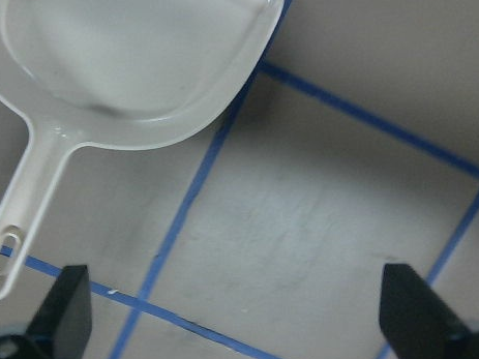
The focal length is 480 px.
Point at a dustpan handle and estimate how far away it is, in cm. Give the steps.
Pixel: (22, 209)
Edge pixels: (0, 205), (39, 222)
Size in pixels = sqrt((39 - 0)^2 + (222 - 205)^2) = 43 px
Physical size ≈ 2.9 cm
Distance = focal length * physical size / size in pixels = 480 * 2.9 / 43 = 32.4 cm
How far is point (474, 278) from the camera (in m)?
0.421
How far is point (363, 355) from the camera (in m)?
0.434
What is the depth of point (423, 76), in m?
0.380
